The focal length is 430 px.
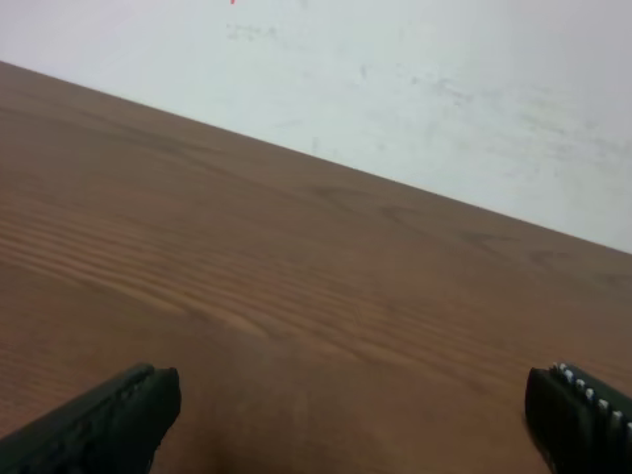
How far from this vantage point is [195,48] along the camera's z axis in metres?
0.572

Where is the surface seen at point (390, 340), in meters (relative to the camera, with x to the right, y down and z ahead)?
(0.062, 0.085, 0.347)

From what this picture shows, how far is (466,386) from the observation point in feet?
1.062

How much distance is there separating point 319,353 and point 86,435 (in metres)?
0.258

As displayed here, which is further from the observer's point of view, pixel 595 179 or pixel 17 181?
pixel 595 179

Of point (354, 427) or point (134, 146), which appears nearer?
point (354, 427)

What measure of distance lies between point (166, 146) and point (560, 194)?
540 millimetres

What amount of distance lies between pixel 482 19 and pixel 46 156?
20.03 inches

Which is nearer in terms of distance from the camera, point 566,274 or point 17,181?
point 17,181

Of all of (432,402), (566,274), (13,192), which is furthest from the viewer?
(566,274)

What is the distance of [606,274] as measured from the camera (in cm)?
54.2

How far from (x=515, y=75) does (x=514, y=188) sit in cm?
15.9

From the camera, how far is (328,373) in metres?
0.307

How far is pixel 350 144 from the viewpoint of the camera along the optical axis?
1.984 feet

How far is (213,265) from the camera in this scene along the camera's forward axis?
1.228 feet

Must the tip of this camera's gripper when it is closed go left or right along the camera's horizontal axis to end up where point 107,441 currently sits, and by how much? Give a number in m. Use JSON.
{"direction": "left", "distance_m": 0.044}

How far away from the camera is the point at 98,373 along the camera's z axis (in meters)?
0.268

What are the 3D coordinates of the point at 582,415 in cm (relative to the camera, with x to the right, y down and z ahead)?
(4.8, 3.2, 7.2)

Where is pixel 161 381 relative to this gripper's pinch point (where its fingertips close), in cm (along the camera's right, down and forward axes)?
(-4.1, -0.3, 0.1)

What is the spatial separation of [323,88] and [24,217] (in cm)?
36.9

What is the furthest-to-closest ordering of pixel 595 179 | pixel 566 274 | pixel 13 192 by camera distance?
pixel 595 179
pixel 566 274
pixel 13 192

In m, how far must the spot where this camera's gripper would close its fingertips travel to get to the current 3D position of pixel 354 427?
0.201

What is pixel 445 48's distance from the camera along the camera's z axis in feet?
1.716

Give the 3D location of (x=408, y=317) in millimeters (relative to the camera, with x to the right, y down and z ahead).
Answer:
(83, 72, 376)

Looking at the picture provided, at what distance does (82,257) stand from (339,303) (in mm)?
206

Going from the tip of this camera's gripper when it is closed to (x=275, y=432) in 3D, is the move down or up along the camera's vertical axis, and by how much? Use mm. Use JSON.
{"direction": "down", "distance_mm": 84}

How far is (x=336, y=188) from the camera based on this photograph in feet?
1.811
